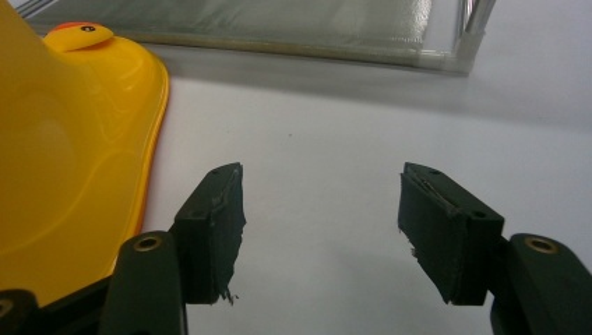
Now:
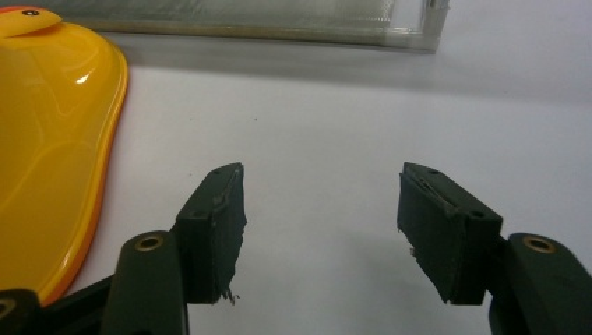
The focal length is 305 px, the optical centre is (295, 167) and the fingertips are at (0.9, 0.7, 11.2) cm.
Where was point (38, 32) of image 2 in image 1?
[95, 46]
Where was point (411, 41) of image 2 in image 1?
[444, 63]
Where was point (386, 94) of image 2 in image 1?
[417, 115]
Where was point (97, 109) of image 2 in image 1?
[141, 118]
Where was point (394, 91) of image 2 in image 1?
[425, 112]
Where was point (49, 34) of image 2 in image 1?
[104, 47]
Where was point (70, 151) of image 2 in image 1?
[118, 158]
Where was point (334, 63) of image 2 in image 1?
[367, 82]
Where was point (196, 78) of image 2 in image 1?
[232, 92]
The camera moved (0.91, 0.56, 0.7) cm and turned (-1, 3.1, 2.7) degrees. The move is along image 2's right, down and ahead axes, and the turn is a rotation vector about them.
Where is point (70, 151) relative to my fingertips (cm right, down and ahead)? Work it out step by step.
Match in image 1: (118, 158)
Lens distortion: small
With the camera's turn undone = (118, 158) rotated by (1, -3.1, -2.7) degrees = (95, 161)
Disparity in x = 95 - 70 = 25 px
Pixels from centre = 95 - 295 = -200 px
Depth = (focal length * move right - pixels from centre * move ahead) / disparity = (305 * 0.91 - (-200) * 0.7) / 25 = (277.55 - (-140)) / 25 = 417.55 / 25 = 16.7 cm
Right of the camera: about -12.5 cm
Down from the camera: about -0.9 cm
Offset = (right, down, depth) - fingertips = (-12.5, -0.9, 16.7) - (0.9, 0.7, 11.2) = (-13.4, -1.6, 5.5) cm
Would the fingertips close on that exact spot? no
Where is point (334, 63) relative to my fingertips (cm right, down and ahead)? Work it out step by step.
Match in image 1: (367, 82)
Lens distortion: small
With the camera's turn undone = (367, 82) rotated by (1, -3.1, -2.7) degrees = (346, 74)
Disparity in x = 346 - 334 = 12 px
Pixels from centre = 346 - 295 = 51 px
Depth = (focal length * move right - pixels from centre * move ahead) / disparity = (305 * 0.91 - 51 * 0.7) / 12 = (277.55 - 35.7) / 12 = 241.85 / 12 = 20.2 cm
Right of the camera = (x - centre x) * depth / focal length = (334 - 295) * 20.2 / 305 = 2.6 cm
Down from the camera = (y - centre y) * depth / focal length = (63 - 167) * 20.2 / 305 = -6.9 cm
Offset = (right, down, depth) - fingertips = (2.6, -6.9, 20.2) - (0.9, 0.7, 11.2) = (1.7, -7.6, 9.0) cm
Would the fingertips close on that exact spot? no
